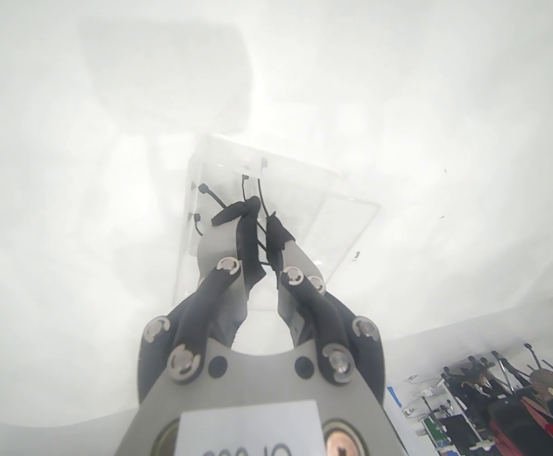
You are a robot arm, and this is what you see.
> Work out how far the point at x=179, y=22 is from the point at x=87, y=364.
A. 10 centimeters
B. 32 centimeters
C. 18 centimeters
B
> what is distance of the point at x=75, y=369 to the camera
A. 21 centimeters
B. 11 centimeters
A
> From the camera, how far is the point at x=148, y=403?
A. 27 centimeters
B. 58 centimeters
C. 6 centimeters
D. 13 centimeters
C
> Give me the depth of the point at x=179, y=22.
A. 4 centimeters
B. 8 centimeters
B
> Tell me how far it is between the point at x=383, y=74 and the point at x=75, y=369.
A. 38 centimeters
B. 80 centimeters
A
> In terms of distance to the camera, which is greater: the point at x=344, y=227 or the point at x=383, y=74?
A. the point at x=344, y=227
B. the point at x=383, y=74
A
